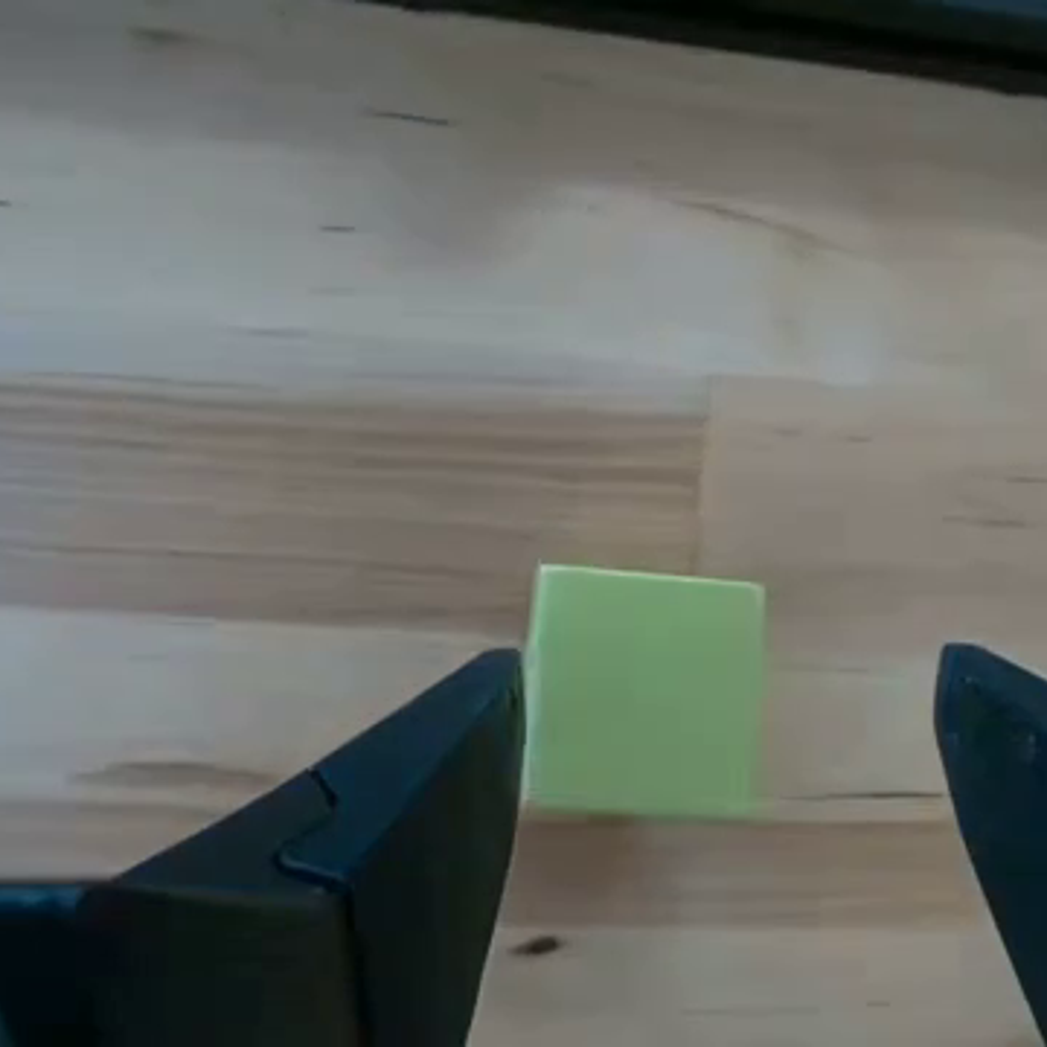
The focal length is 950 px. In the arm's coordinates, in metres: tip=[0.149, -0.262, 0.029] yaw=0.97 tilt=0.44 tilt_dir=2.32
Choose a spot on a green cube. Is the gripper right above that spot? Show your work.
Green cube: pixel (647, 690)
Where the gripper would land: (727, 677)
Gap right in the image ≈ -0.010 m
Gap up in the image ≈ -0.001 m
Image right, in the arm's axes = (cos(yaw), sin(yaw)) = (cos(0.97), sin(0.97)) = (0.565, 0.825)
Image up, in the arm's axes = (-sin(yaw), cos(yaw)) = (-0.825, 0.565)
Move = gap right · image right + gap up · image up = -0.010 · (0.565, 0.825) + (-0.001) · (-0.825, 0.565) = (-0.005, -0.009) m
Goal = tip + move = (0.149, -0.262) + (-0.005, -0.009) = (0.144, -0.271) m
Length of the move = √((-0.005)² + (-0.009)²) = 0.010 m
Lined up (within 0.02 m)? 0.010 < 0.02, so yes
